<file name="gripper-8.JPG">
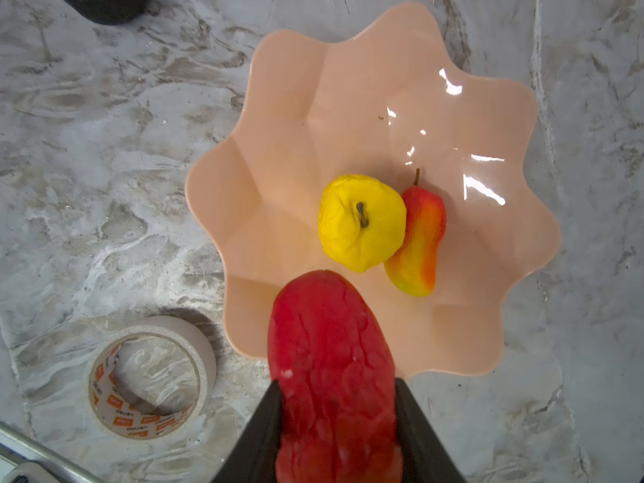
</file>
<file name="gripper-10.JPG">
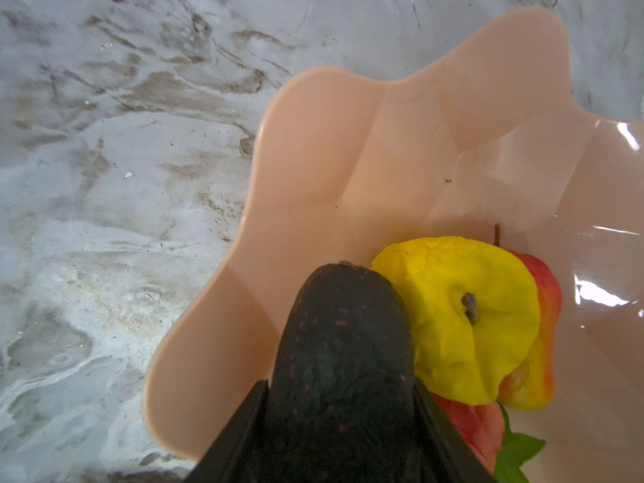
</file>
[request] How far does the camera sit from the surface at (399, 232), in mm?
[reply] Roughly 148 millimeters.
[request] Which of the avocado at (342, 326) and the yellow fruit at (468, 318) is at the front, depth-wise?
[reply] The avocado is in front.
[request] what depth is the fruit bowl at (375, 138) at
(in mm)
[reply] The camera is 112 millimeters from the fruit bowl at (375, 138).
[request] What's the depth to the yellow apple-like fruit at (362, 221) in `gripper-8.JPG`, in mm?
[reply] It's about 180 millimeters away.
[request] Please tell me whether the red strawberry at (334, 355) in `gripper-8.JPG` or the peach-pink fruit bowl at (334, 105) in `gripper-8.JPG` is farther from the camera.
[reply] That would be the peach-pink fruit bowl.
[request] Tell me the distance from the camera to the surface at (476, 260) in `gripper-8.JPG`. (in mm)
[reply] 217 millimeters.
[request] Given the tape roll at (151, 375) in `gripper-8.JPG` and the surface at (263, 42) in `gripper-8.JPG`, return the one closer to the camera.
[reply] Pretty sure it's the surface at (263, 42) in `gripper-8.JPG`.
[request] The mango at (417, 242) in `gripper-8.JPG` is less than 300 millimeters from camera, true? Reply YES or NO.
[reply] YES
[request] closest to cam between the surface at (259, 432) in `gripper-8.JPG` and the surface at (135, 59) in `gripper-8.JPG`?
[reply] The surface at (259, 432) in `gripper-8.JPG` is the nearer one.
